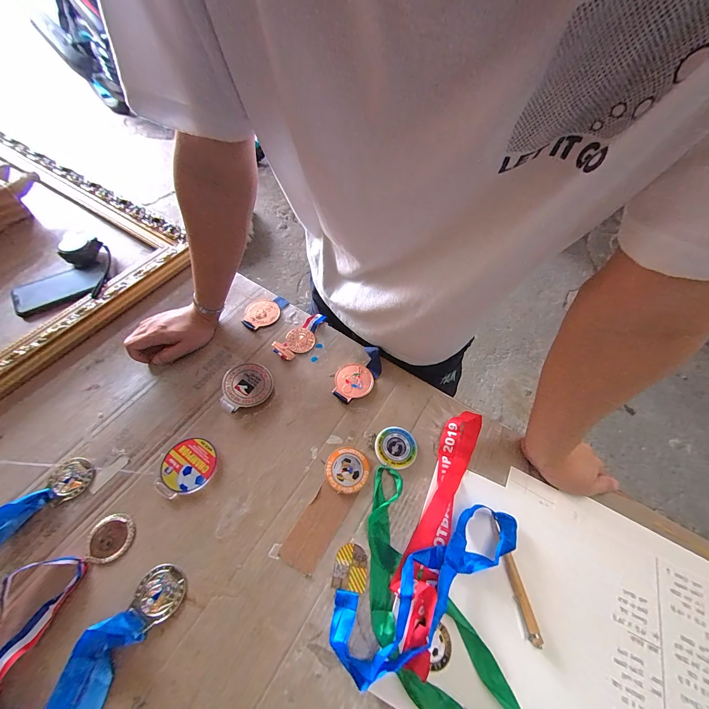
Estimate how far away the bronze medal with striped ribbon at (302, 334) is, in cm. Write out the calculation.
Opposite edges: (275, 353), (326, 316)
Actual span ≈ 11.2 cm
Apparent span = √((326 - 275)² + (353 - 316)²) = 63 px
Focal length ≈ 300 px
Depth = focal length × actual span / apparent span = 300 × 11.2 / 63 = 53.3 cm
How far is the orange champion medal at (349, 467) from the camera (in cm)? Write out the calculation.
Opposite edges: (347, 446), (347, 495)
Actual span ≈ 6.9 cm
Apparent span = 495 - 446 = 49 px
Depth = focal length × actual span / apparent span = 300 × 6.9 / 49 = 42.2 cm
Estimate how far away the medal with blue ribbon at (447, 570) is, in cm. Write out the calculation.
Opposite edges: (330, 647), (516, 528)
Actual span ≈ 26.0 cm
Apparent span = √((516 - 330)² + (647 - 528)²) = 221 px
Depth = focal length × actual span / apparent span = 300 × 26.0 / 221 = 35.3 cm
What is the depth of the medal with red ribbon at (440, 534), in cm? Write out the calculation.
Opposite edges: (464, 411), (407, 669)
Actual span ≈ 34.1 cm
Apparent span = √((464 - 407)² + (669 - 411)²) = 264 px
Depth = focal length × actual span / apparent span = 300 × 34.1 / 264 = 38.8 cm
